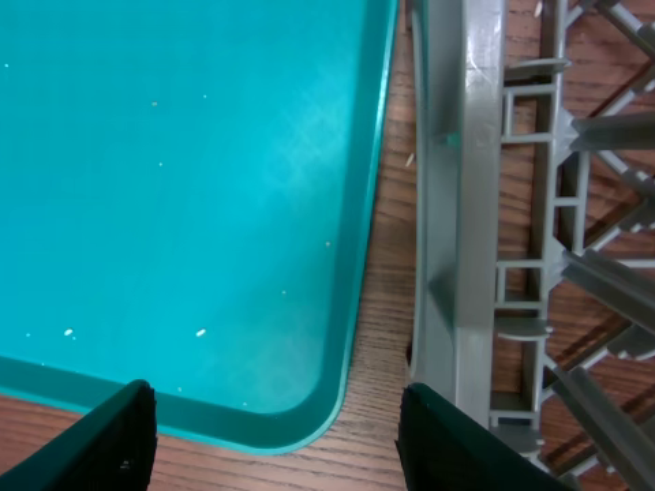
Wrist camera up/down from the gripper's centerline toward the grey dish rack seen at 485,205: up
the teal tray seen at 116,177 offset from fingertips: 0.09 meters to the left / 0.00 meters up / 0.16 meters forward
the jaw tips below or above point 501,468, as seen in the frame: above
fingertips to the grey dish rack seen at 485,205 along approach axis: 0.03 meters
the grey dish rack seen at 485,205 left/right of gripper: right
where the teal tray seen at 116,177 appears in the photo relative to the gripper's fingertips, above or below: above
